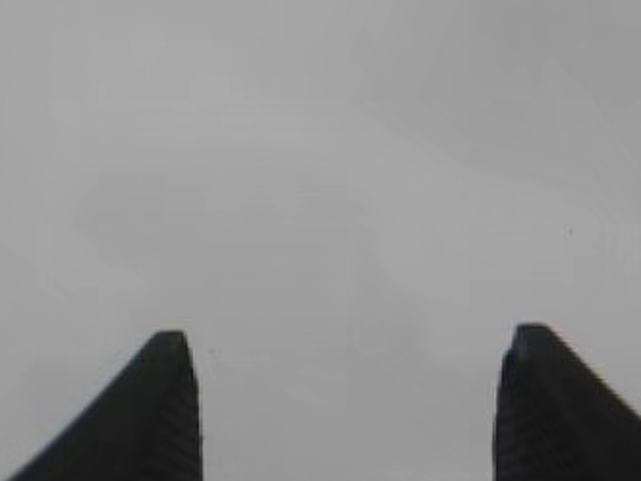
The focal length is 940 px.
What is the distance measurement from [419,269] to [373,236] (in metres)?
0.02

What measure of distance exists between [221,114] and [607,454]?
22.2 cm

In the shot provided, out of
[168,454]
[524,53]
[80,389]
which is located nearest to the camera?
[168,454]

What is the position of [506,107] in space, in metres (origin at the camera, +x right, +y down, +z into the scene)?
(0.055, -0.039, 0.276)

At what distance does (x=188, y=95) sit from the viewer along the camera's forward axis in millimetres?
294

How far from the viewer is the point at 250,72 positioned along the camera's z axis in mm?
288

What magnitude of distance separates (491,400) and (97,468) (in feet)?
0.76

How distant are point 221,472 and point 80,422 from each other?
244mm

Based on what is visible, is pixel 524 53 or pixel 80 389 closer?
pixel 524 53

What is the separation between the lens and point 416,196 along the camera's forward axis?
0.950 feet

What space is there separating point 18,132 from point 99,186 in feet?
0.10

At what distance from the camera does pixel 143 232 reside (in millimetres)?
311

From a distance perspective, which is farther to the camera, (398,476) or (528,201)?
(398,476)

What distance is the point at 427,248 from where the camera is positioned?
29.4 cm

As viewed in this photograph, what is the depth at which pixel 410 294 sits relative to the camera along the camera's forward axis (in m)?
0.30

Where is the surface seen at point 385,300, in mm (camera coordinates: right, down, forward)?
(21, 19, 302)

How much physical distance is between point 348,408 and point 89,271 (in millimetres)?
97

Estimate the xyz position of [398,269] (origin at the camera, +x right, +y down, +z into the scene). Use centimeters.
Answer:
(2.5, 0.9, 29.8)

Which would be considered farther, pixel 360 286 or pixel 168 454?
pixel 360 286

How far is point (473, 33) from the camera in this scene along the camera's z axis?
0.890 ft

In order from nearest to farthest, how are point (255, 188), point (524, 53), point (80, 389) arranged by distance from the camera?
1. point (524, 53)
2. point (255, 188)
3. point (80, 389)

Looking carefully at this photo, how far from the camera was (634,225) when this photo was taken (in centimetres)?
27.9

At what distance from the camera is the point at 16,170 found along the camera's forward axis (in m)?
0.31
